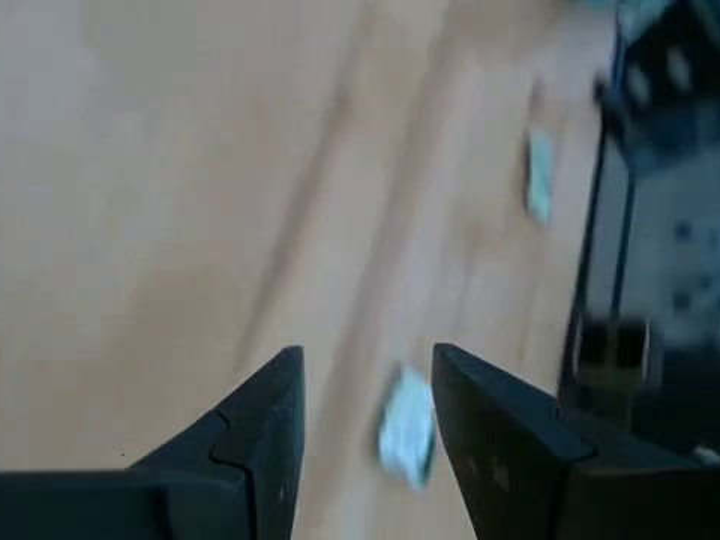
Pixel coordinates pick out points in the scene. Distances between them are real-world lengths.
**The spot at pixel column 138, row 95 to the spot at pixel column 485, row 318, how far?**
Straight line: 217 millimeters.

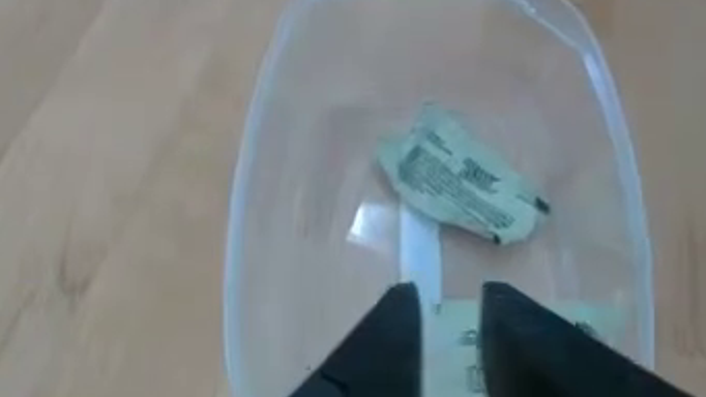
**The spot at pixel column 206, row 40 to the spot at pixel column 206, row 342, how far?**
Straight line: 110 millimeters.

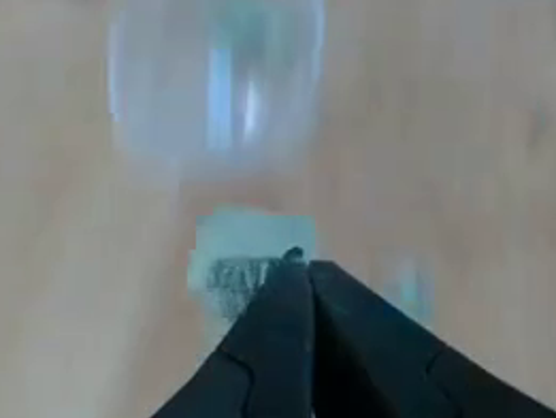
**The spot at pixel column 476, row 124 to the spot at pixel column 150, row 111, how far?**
Straight line: 167 millimeters.

